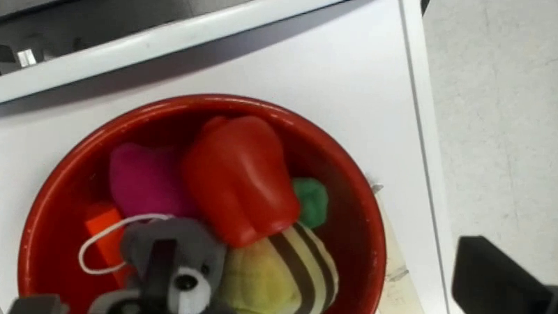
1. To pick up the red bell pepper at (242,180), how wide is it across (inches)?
approx. 1.5in
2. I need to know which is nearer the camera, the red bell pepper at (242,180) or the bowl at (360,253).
the red bell pepper
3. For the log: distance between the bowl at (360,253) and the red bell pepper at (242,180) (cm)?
approx. 7.8cm
